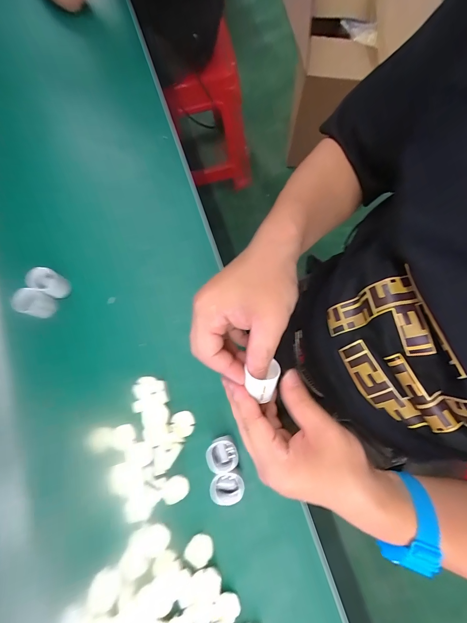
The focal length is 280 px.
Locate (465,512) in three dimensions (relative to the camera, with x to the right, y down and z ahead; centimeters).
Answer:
(20.9, 18.1, 25.5)

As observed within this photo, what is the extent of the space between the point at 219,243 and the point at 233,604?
1.277 m

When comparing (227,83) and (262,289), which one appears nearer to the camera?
(262,289)

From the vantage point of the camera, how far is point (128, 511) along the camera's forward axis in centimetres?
30.5

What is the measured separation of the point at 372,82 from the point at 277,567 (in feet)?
1.740

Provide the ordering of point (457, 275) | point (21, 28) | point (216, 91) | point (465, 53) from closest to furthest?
1. point (457, 275)
2. point (465, 53)
3. point (21, 28)
4. point (216, 91)

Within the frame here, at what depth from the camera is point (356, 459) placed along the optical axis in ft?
0.716

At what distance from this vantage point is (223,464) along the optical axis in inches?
12.23

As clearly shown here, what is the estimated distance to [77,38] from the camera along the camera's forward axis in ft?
1.584

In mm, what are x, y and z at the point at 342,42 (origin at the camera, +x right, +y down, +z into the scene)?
(398, -982, 1034)

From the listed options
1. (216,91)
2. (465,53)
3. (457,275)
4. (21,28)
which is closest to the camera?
(457,275)

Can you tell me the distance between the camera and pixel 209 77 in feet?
2.691

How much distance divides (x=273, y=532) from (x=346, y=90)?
4.848 feet

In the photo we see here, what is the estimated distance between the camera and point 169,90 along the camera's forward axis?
75.7 cm

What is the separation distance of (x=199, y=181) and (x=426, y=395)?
3.662 ft

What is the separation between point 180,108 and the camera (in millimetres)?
842

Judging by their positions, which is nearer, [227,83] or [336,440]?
[336,440]

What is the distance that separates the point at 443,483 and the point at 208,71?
1041 mm

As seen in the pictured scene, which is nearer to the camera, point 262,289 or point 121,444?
point 262,289

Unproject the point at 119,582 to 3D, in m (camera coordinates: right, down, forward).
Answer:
(-0.120, 0.286, 0.299)

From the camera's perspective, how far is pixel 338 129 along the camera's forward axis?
0.327m

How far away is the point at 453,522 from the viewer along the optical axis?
9.94 inches

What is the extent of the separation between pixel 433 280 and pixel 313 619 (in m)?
0.360
